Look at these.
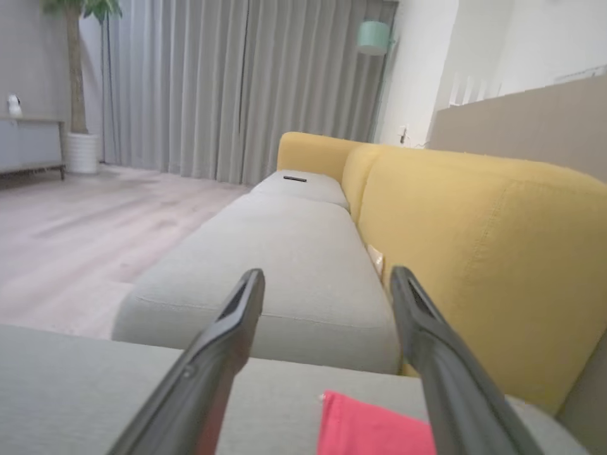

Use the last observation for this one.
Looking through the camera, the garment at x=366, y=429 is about 0.23 meters away.
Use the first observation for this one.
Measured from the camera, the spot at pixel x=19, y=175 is 2.70 meters away.
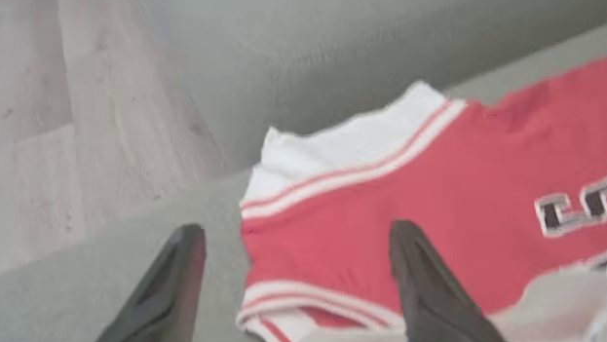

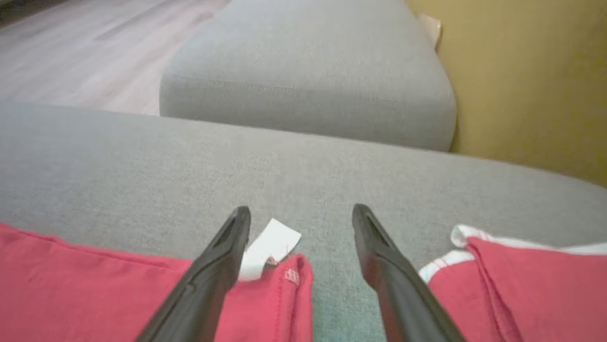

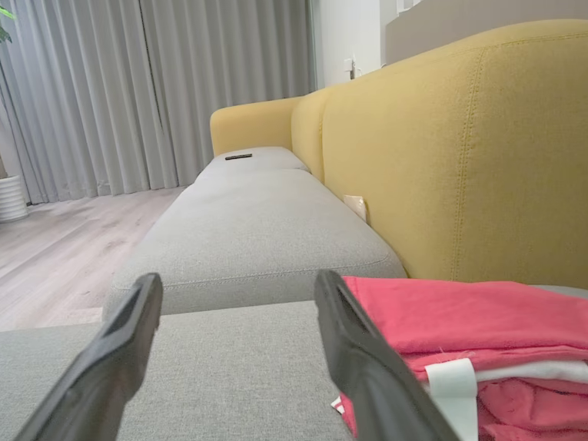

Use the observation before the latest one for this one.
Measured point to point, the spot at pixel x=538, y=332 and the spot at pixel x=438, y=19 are 0.78 meters apart.
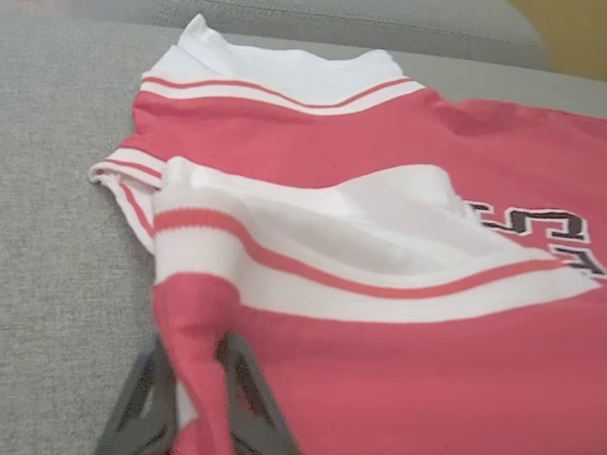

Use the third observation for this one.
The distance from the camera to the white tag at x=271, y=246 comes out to 0.17 meters.
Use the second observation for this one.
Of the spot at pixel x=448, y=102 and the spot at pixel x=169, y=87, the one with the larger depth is the spot at pixel x=169, y=87.
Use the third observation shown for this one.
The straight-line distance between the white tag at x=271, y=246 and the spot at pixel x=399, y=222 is 0.10 meters.
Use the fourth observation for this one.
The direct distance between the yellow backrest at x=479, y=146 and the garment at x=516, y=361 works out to 0.41 meters.
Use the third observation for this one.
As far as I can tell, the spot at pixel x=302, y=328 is 0.13 meters from the camera.
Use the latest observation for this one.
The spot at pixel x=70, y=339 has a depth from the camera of 0.15 meters.
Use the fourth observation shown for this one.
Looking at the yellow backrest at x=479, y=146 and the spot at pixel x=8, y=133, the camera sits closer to the yellow backrest at x=479, y=146.
